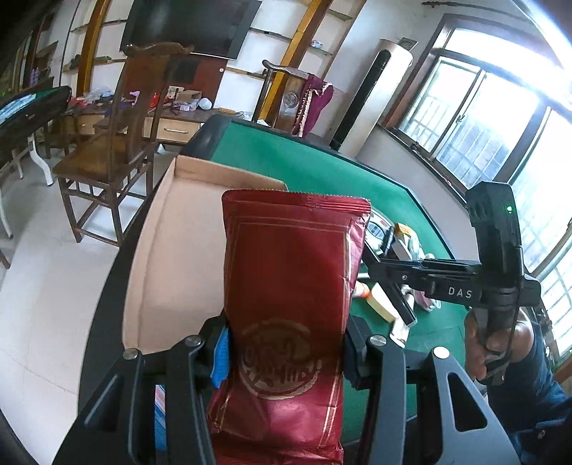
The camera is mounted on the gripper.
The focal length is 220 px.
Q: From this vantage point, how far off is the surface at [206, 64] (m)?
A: Around 1.50 m.
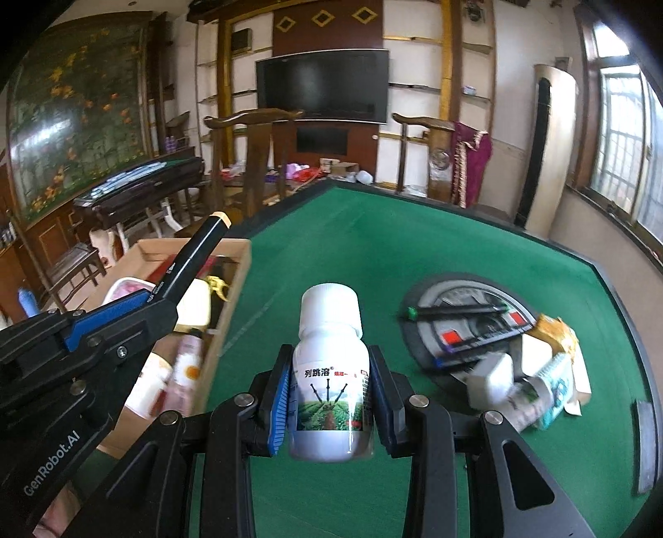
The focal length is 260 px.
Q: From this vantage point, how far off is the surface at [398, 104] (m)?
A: Around 1.65 m.
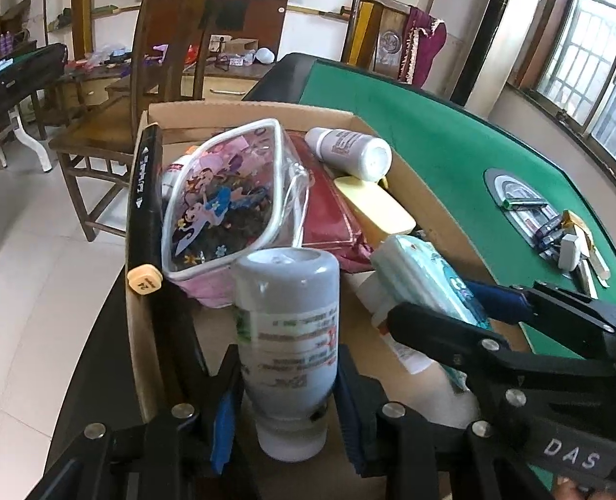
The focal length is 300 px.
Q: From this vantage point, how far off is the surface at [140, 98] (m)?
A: Around 0.60 m.
